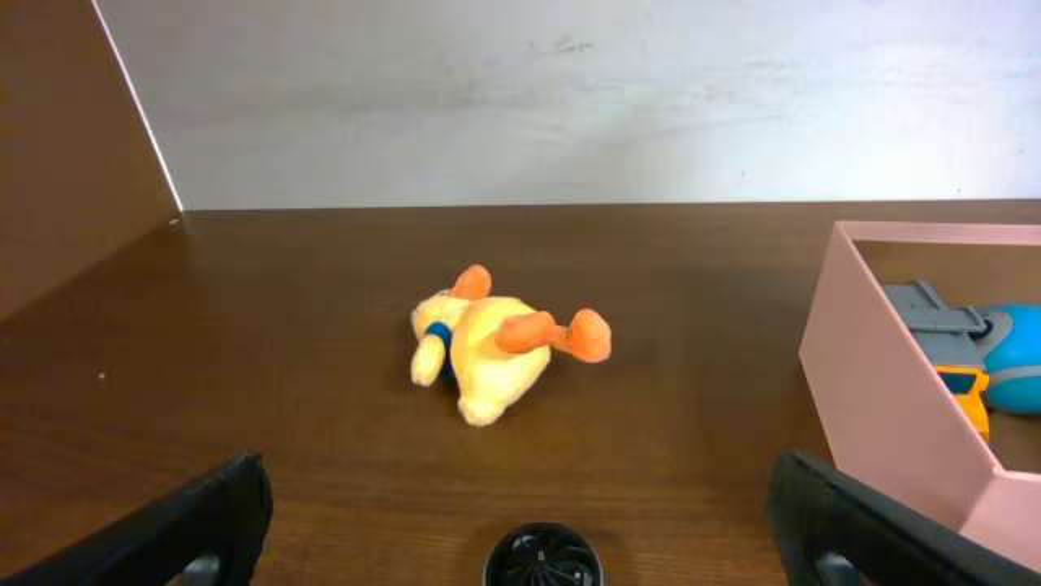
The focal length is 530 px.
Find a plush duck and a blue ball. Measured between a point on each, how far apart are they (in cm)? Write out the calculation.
Plush duck: pixel (485, 336), depth ≈ 32.2 cm
Blue ball: pixel (1010, 344), depth ≈ 27.6 cm
Difference across the image ≈ 28.0 cm
Depth difference = 32.2 - 27.6 = 4.6 cm
Straight-line distance = sqrt(difference across the image^2 + depth difference^2) = sqrt(28.0^2 + 4.6^2) = 28.4 cm
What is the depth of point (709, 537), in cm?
26.1
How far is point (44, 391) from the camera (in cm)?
39.8
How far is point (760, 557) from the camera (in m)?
0.251
